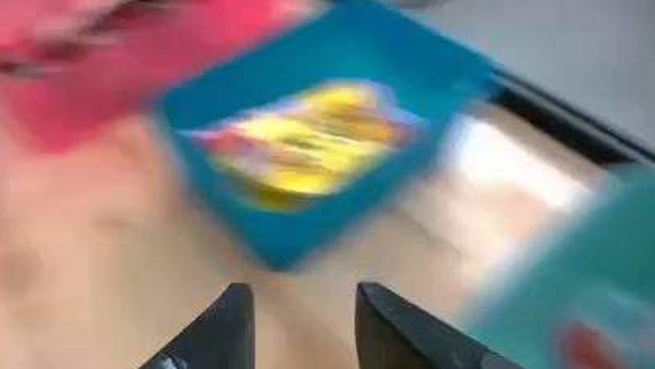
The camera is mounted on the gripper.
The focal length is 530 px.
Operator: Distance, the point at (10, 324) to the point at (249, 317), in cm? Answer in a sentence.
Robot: A straight line from the point at (10, 324) to the point at (249, 317) would be 25.4 centimetres long.
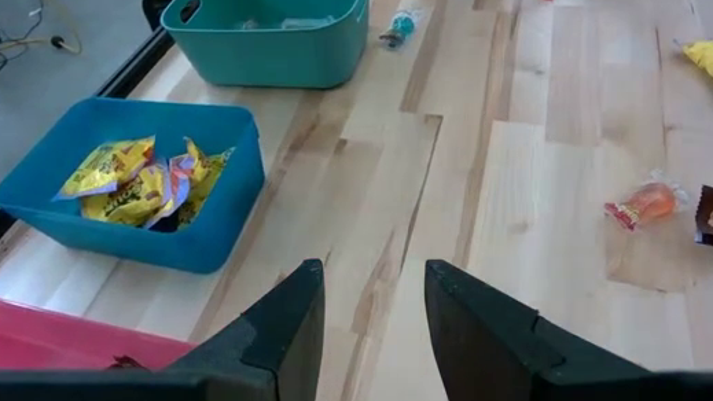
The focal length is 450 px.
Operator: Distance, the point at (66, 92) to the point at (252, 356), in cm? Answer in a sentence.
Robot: A straight line from the point at (66, 92) to the point at (252, 356) would be 251.2 centimetres long.
